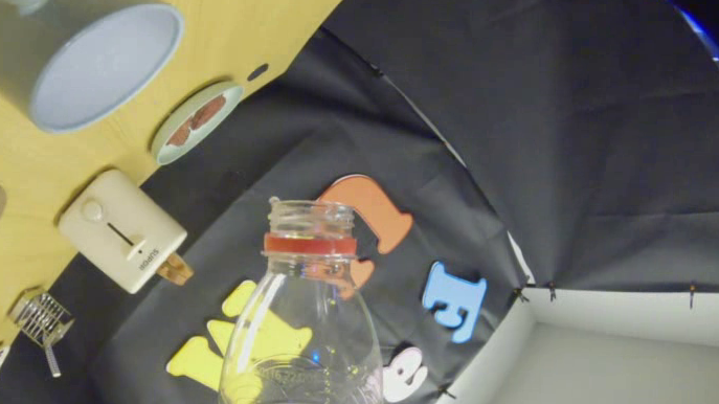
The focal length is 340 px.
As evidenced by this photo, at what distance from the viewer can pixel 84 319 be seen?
559mm

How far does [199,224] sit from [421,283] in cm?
75.5

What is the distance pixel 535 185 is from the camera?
110.0 centimetres

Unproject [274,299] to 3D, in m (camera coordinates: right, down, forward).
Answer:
(-0.026, 0.034, 0.098)

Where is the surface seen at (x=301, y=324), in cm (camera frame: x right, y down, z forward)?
(-1.7, 4.1, 9.4)

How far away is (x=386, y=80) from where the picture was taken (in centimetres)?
104.8

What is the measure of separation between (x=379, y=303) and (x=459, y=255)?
0.41 metres

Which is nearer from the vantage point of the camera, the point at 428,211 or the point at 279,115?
the point at 279,115

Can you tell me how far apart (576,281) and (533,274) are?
0.22 m

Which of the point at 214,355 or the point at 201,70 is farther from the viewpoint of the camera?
the point at 214,355

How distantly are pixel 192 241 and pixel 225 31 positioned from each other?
578 mm

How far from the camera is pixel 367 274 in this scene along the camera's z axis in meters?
1.01

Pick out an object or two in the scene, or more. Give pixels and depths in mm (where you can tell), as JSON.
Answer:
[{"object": "cream boxy gadget", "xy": [121, 228], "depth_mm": 355}, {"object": "pale grey-blue cup", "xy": [79, 43]}, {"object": "red neck ring", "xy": [311, 246]}]

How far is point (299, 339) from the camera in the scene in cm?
9.2

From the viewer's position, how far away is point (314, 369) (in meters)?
0.09

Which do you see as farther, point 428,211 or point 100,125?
point 428,211

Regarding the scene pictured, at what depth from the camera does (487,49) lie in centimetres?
82.3

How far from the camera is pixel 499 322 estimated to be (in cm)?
141.3
